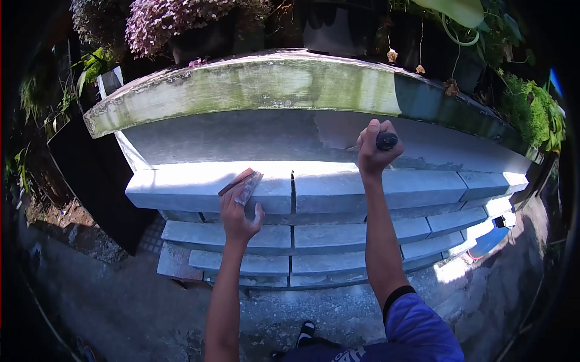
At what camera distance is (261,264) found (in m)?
0.795

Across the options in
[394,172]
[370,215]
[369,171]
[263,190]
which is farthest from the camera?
[394,172]

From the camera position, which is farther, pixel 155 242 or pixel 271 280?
pixel 155 242

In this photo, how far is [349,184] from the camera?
1.421 ft

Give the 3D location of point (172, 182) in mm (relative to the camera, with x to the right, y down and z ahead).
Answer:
(-316, 0, 426)

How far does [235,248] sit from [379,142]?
349 mm

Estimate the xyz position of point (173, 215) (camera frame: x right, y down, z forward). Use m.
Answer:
(-0.464, 0.133, 0.623)

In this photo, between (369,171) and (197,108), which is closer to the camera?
(197,108)

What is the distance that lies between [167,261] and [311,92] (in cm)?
145.9

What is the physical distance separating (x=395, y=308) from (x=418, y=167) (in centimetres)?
40.5

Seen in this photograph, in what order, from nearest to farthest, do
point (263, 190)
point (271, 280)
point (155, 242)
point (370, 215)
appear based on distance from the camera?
point (370, 215), point (263, 190), point (271, 280), point (155, 242)

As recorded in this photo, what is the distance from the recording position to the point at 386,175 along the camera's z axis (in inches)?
18.15

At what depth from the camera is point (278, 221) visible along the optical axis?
650mm

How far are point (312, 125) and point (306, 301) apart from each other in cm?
139.0

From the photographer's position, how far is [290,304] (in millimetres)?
1244

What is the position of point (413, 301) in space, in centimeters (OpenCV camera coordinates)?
(21.5, 20.9, 22.0)

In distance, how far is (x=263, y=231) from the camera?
0.651 m

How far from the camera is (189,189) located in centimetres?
41.7

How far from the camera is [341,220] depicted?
2.138 ft

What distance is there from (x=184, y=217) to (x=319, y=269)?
634 mm

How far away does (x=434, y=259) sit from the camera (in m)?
0.999

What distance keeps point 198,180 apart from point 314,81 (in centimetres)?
36.6

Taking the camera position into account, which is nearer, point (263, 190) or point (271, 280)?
point (263, 190)
